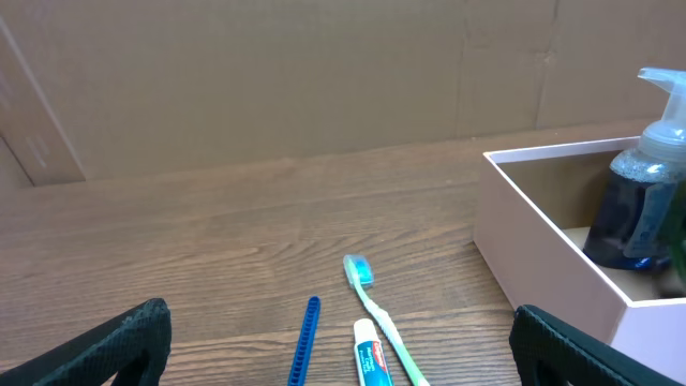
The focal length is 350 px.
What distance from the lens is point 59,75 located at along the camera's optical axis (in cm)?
51.6

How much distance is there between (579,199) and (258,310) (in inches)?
13.21

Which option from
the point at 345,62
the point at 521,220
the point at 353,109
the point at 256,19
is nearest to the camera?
the point at 521,220

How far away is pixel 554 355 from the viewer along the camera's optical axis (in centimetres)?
7.7

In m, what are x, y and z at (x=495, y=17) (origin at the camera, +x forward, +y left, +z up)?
(0.523, -0.229, 0.268)

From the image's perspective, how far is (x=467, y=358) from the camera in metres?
0.26

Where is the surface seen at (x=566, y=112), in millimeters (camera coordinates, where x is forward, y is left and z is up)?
(611, -393, 146)

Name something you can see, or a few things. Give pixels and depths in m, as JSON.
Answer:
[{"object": "small toothpaste tube", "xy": [372, 359], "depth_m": 0.242}, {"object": "green toothbrush", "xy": [375, 306], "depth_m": 0.297}, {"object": "blue razor", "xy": [302, 343], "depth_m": 0.276}]

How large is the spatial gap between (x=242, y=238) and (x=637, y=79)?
0.69m

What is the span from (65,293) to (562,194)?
20.53 inches

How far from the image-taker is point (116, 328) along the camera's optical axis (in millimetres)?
74

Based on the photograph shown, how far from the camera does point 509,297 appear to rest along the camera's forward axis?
29.8 cm

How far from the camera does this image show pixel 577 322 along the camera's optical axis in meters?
0.21

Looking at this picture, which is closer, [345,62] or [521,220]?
[521,220]

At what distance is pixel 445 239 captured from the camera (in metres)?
0.38

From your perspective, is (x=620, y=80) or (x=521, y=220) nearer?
(x=521, y=220)

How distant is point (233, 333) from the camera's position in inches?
11.75

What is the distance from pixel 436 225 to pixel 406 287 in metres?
0.10
